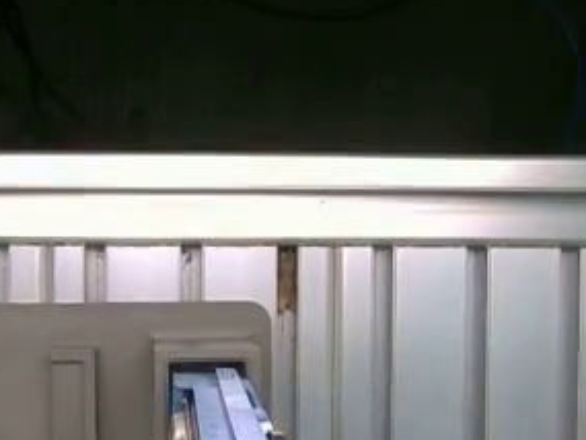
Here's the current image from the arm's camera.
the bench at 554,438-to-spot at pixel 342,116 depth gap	83.5 cm.
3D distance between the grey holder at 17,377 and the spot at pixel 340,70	93.7 cm.
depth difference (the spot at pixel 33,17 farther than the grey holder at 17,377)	81.5 cm.
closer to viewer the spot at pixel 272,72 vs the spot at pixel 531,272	The spot at pixel 531,272.
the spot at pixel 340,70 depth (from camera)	119.0 cm.
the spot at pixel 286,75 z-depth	117.7 cm.
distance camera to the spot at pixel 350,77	119.2 cm.
